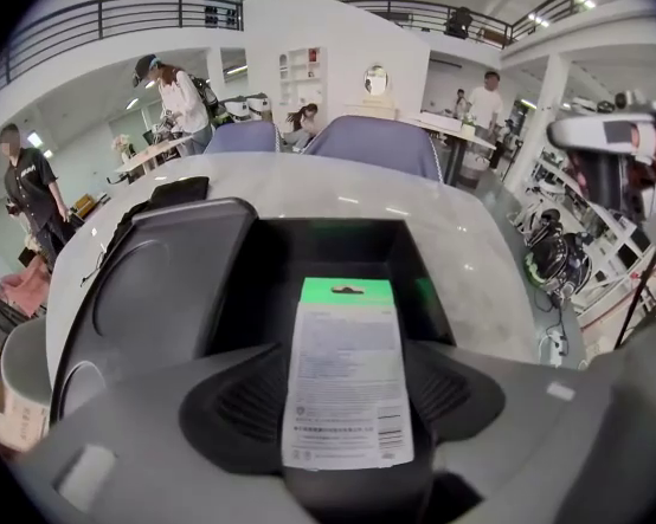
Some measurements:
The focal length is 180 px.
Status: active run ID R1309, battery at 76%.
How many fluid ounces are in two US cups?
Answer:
Two US cups hold 16 US fluid ounces.
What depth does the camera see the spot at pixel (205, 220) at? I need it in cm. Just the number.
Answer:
12.3
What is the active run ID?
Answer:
The active run ID is R1309.
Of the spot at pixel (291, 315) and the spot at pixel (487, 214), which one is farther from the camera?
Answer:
spot at pixel (487, 214)
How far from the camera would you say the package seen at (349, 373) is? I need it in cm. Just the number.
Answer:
10.7
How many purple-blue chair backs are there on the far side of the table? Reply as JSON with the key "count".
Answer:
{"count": 2}
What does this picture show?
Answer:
It shows a gripper holding a flat retail package above an open black box on a table in a large, busy indoor space.
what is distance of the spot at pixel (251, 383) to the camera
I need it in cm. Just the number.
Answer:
5.7
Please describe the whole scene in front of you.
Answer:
A black gripper holds a white package with a green top over an open black container on a pale round table. Purple-blue chairs stand on the far side of the table. Behind them is a bright, white-walled room with several people in it and railings along an upper level.
